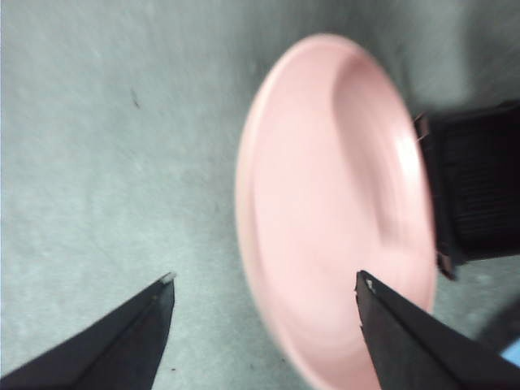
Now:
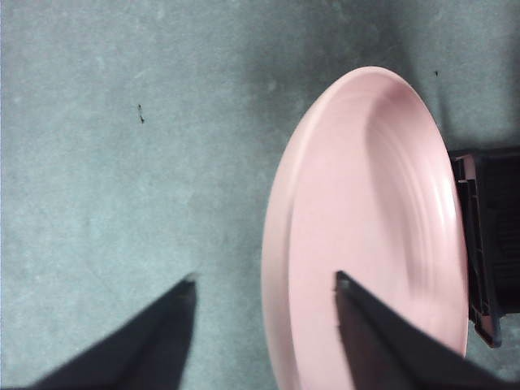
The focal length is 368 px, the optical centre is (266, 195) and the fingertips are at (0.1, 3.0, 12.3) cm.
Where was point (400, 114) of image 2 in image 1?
[362, 83]
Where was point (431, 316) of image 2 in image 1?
[402, 264]
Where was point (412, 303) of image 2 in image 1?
[383, 252]
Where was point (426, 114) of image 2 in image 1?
[385, 82]
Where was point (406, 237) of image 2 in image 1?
[376, 196]
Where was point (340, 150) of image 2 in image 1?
[309, 113]
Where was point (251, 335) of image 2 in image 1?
[243, 294]
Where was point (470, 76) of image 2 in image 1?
[429, 51]
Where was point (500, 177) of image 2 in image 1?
[458, 138]
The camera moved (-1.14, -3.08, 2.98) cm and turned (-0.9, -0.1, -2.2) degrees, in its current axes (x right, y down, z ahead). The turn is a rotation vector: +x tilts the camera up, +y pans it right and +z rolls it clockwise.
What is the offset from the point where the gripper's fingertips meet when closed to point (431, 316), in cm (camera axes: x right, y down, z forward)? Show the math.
Match in image 1: (402, 264)
Lens distortion: small
Without the rotation = (402, 264) rotated by (0.9, 0.1, 2.2) degrees = (400, 263)
Disparity in y = 263 − 316 = -53 px
Pixels from centre = 263 − 195 = 68 px
Depth = (focal length × move down − pixels from centre × move ahead) ÷ disparity = (368 × (-3.08) − 68 × 2.98) ÷ (-53) = (-1133.44 − 202.64) ÷ (-53) = -1336.08 ÷ (-53) = 25.2 cm
Right of the camera = (x − centre x) × depth ÷ focal length = (431 − 266) × 25.2 ÷ 368 = 11.3 cm
Down from the camera = (y − centre y) × depth ÷ focal length = (316 − 195) × 25.2 ÷ 368 = 8.3 cm
Offset = (right, down, depth) − fingertips = (11.3, 8.3, 25.2) − (0.1, 3.0, 12.3) = (11.2, 5.3, 12.9) cm
Would closing now pinch that exact spot? no
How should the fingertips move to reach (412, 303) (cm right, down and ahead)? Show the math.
Match in image 1: (383, 252)
Lens distortion: small
Without the rotation = (383, 252) rotated by (0.9, 0.1, 2.2) degrees = (381, 251)
Disparity in y = 251 − 303 = -52 px
Pixels from centre = 251 − 195 = 56 px
Depth = (focal length × move down − pixels from centre × move ahead) ÷ disparity = (368 × (-3.08) − 56 × 2.98) ÷ (-52) = (-1133.44 − 166.88) ÷ (-52) = -1300.32 ÷ (-52) = 25.0 cm
Right of the camera = (x − centre x) × depth ÷ focal length = (412 − 266) × 25.0 ÷ 368 = 9.9 cm
Down from the camera = (y − centre y) × depth ÷ focal length = (303 − 195) × 25.0 ÷ 368 = 7.3 cm
Offset = (right, down, depth) − fingertips = (9.9, 7.3, 25.0) − (0.1, 3.0, 12.3) = (9.8, 4.3, 12.7) cm
Would closing now pinch that exact spot? no
